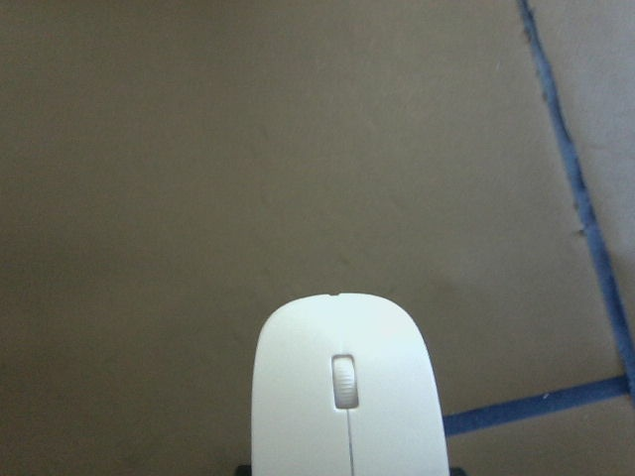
Of the spot at pixel <524, 409> and the spot at pixel <142, 56>, the one in front from the camera's view is the spot at pixel <524, 409>.
The distance between the lens and the spot at pixel <128, 204> is 9.1 inches.
The direct distance between the spot at pixel <590, 68> and the spot at pixel <524, 409> works out to 7.6 inches.
Depth-wise, of the spot at pixel <67, 309> and the spot at pixel <130, 30>, the nearer is the spot at pixel <67, 309>.
